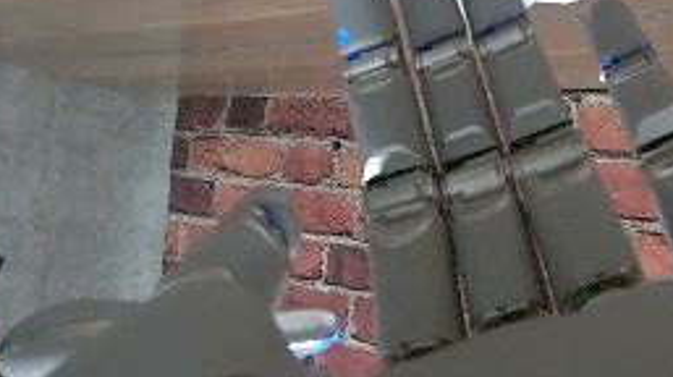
Between the spot at pixel column 179, row 158 and the spot at pixel column 77, row 45, the nearer to the camera turns out to be the spot at pixel column 77, row 45.
The depth of the spot at pixel column 328, row 134 is 89.8 centimeters.
Measured from the camera, the closer of the spot at pixel column 556, row 35 and the spot at pixel column 27, row 244 is the spot at pixel column 556, row 35.
As far as I can tell, the spot at pixel column 323, row 98 is 90.5 centimeters from the camera.
The estimated depth of the spot at pixel column 100, row 79 from the camera is 101.0 centimeters.
